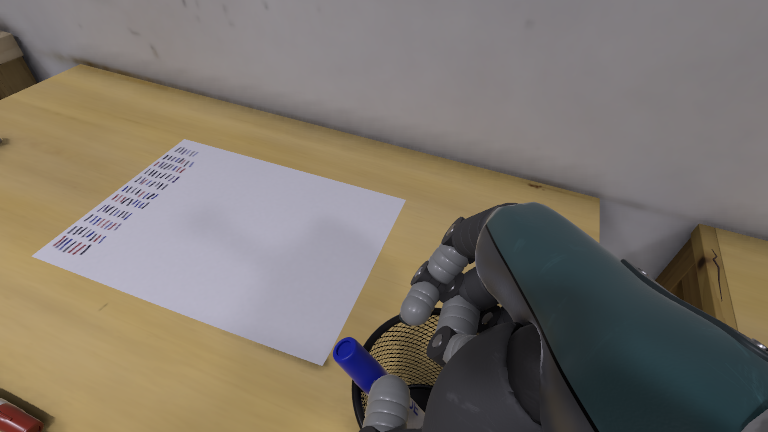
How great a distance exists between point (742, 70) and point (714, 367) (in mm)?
412

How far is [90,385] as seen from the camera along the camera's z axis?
11.77 inches

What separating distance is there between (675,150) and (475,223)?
37.4 cm

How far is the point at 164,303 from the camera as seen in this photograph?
0.35 metres

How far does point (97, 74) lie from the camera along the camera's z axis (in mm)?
635

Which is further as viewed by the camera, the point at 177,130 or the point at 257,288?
the point at 177,130

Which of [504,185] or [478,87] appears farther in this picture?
[504,185]

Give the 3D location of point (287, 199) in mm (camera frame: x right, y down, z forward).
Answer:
(-106, -18, 451)

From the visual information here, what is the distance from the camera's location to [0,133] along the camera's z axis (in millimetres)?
514

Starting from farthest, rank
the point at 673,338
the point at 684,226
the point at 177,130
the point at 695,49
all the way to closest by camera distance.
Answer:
the point at 177,130
the point at 684,226
the point at 695,49
the point at 673,338

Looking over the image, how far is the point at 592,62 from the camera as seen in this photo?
0.39 metres

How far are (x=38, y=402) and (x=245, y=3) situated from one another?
435 mm

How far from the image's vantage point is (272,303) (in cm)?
35.5

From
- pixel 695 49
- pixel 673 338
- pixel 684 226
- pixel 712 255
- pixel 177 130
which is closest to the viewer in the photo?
pixel 673 338

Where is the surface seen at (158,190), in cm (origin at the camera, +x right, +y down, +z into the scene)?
(-24.8, -2.8, 45.2)

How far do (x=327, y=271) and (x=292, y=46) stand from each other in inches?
11.32

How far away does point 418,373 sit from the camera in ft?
0.96

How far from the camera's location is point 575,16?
37.1cm

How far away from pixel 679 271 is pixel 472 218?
1.399 feet

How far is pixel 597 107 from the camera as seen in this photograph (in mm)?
415

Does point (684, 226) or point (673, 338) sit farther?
point (684, 226)

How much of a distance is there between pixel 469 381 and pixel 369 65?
17.25 inches

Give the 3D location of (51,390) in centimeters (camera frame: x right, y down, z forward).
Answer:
(-23.9, 12.5, 29.5)
